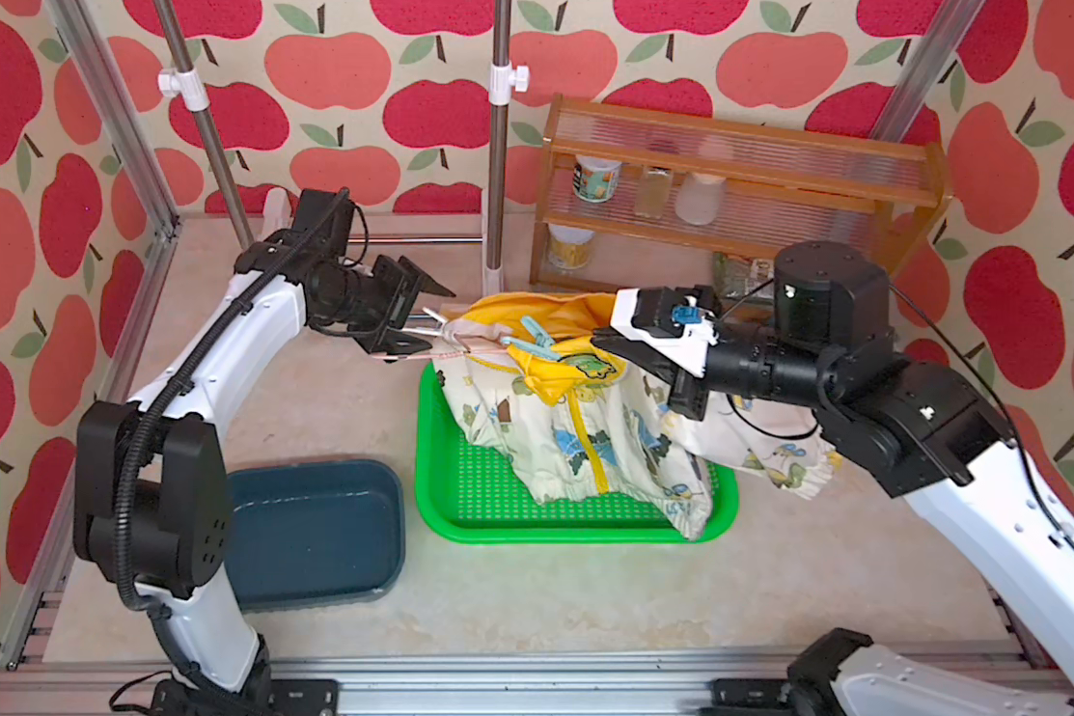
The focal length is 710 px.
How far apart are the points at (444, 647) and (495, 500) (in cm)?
18.3
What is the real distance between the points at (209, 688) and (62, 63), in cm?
81.7
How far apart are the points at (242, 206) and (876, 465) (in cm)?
81.6
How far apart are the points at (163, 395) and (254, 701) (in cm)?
35.3
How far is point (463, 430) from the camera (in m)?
0.904
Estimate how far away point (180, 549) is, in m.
0.475
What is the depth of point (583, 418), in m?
0.834
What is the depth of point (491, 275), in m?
1.090
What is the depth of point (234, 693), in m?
0.635
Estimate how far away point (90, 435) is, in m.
0.473
